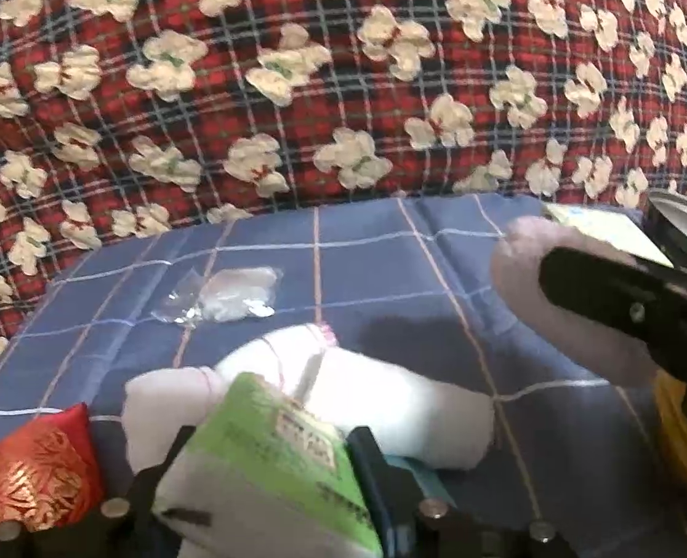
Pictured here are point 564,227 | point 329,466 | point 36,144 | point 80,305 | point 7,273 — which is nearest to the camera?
point 329,466

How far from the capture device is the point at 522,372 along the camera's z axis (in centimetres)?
19.0

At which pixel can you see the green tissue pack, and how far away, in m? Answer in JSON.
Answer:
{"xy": [273, 481], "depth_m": 0.066}

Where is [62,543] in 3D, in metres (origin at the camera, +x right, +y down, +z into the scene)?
(-0.059, 0.056, 0.049)

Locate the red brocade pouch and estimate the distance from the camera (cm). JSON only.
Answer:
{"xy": [39, 475], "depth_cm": 10.1}

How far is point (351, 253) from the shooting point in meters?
0.31

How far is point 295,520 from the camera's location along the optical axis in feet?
0.20

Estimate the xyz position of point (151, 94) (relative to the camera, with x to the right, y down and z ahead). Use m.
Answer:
(-0.168, -0.184, 0.293)

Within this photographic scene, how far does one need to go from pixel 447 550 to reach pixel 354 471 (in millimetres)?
41

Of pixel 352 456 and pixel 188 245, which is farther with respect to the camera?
pixel 188 245

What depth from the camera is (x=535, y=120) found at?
0.37 meters

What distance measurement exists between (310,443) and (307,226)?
285 millimetres

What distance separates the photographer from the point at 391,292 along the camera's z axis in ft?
0.85

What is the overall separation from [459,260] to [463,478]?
18.8 centimetres

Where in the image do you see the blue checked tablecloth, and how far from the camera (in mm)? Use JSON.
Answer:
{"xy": [365, 266], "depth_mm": 294}

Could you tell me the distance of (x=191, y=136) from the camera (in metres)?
0.33

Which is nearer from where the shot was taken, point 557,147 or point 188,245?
point 188,245

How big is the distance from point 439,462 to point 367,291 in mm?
143

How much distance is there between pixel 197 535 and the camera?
61 millimetres

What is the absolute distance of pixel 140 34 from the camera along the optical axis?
0.845ft
